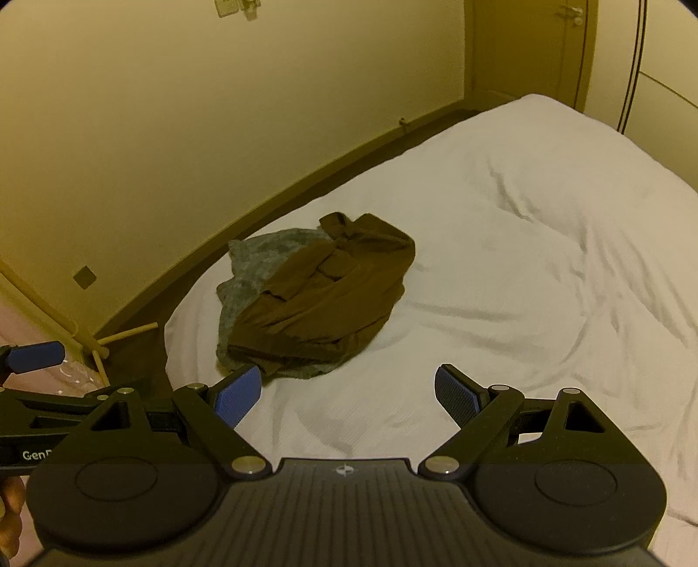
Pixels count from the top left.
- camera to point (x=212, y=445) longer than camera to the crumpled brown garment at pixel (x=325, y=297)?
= No
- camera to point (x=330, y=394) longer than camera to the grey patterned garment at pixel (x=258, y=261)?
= No
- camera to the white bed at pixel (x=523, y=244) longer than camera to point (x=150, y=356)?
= No
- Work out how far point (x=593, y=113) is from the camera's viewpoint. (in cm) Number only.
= 137.6
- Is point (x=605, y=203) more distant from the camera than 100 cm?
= No
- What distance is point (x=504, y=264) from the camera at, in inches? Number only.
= 20.3
